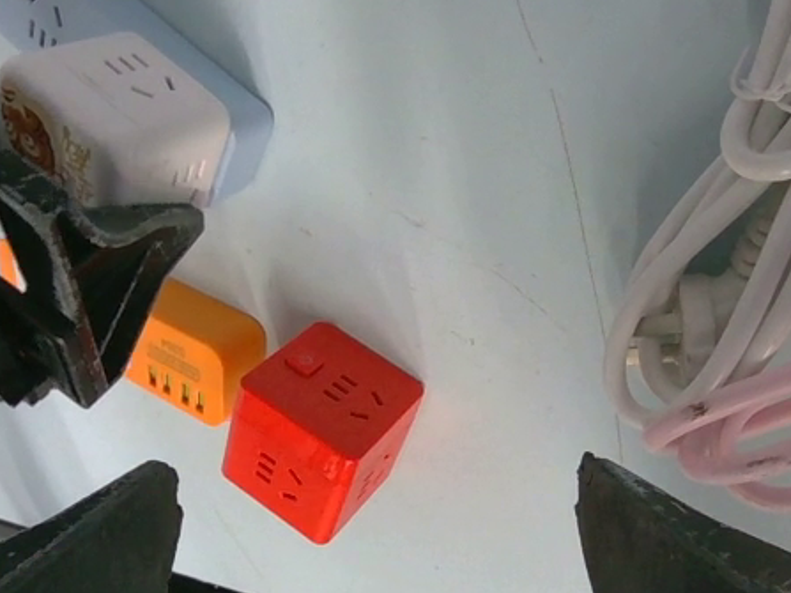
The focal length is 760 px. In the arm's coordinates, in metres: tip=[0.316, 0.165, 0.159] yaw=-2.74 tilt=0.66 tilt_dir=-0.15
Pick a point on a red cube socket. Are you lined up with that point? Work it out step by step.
Red cube socket: at (328, 399)
Spot straight below the gripper: (620, 240)
Error right in the picture ≈ -0.095 m
Error up in the picture ≈ -0.076 m
Picture right, in the arm's axes = (cos(yaw), sin(yaw)) = (cos(-2.74), sin(-2.74)) = (-0.920, -0.391)
Picture up, in the arm's axes = (-sin(yaw), cos(yaw)) = (0.391, -0.920)
Move = error right × picture right + error up × picture up = -0.095 × (-0.920, -0.391) + (-0.076) × (0.391, -0.920) = (0.058, 0.107) m
Goal = tip + move = (0.316, 0.165) + (0.058, 0.107) = (0.374, 0.272) m
Distance to move = √(0.058² + 0.107²) = 0.122 m
Lined up (within 0.02 m)? 0.122 ≥ 0.02, so no
